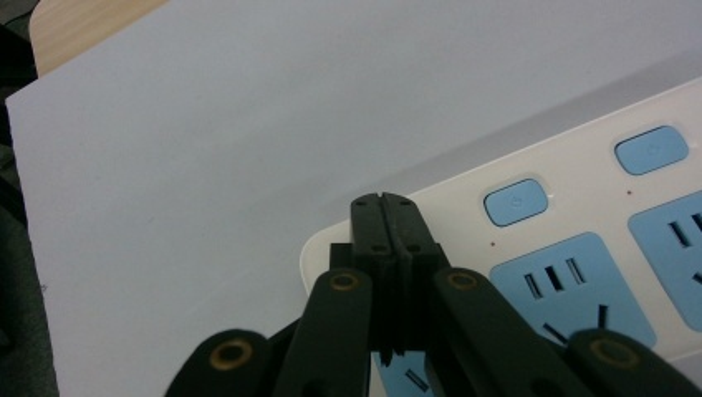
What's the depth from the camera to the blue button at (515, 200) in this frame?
11.3cm
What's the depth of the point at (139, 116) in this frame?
19.5cm
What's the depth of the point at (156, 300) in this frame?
16.8cm
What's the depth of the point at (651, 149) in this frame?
10.7cm
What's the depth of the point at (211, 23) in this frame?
19.8cm
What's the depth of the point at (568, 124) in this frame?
14.3cm
